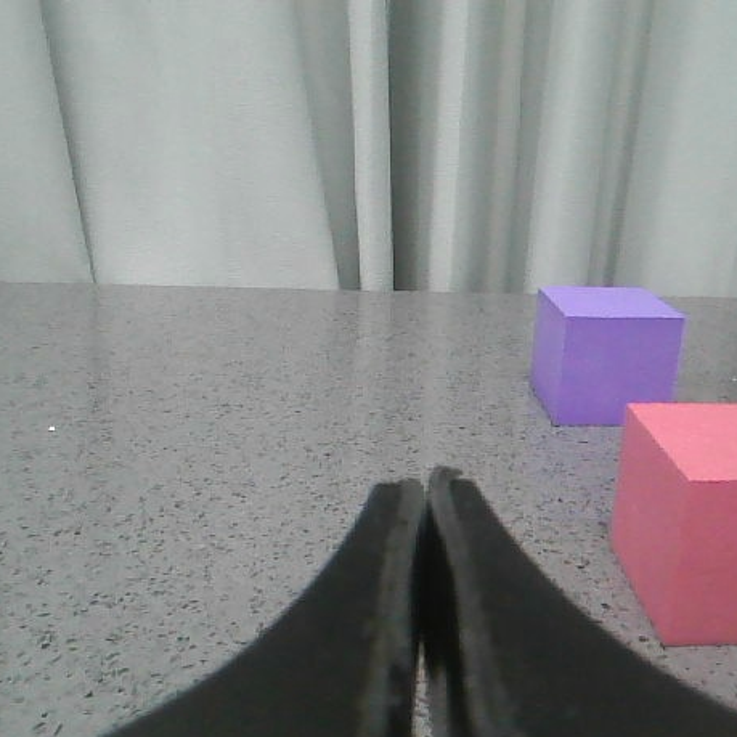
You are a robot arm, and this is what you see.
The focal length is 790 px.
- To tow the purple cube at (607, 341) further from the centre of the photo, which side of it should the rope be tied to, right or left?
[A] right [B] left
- [A] right
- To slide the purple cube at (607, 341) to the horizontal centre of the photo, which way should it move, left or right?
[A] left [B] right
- [A] left
